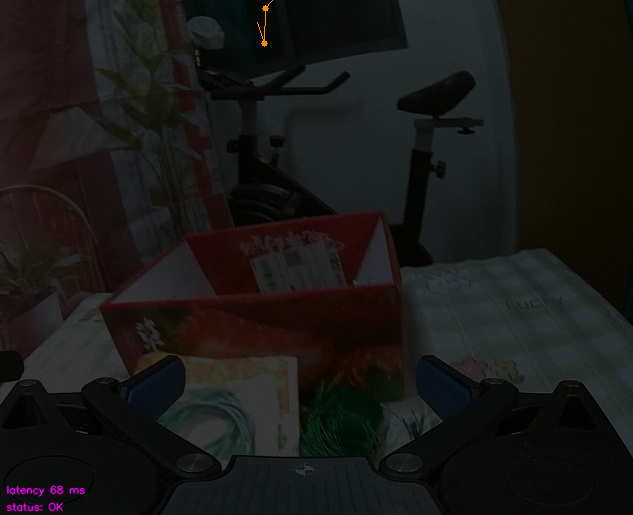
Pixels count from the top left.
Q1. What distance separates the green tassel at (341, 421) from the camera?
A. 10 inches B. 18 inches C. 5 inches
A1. A

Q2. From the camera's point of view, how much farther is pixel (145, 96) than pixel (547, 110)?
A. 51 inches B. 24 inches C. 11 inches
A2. C

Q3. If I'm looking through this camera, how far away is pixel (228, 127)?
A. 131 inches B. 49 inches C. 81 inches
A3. B

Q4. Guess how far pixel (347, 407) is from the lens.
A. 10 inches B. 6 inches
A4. A

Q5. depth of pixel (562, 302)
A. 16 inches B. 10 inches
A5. A

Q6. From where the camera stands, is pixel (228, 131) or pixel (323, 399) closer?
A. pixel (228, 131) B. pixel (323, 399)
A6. B

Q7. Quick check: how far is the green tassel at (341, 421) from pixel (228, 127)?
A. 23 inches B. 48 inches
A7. B

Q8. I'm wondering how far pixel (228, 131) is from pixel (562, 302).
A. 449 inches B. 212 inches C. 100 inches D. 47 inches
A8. D

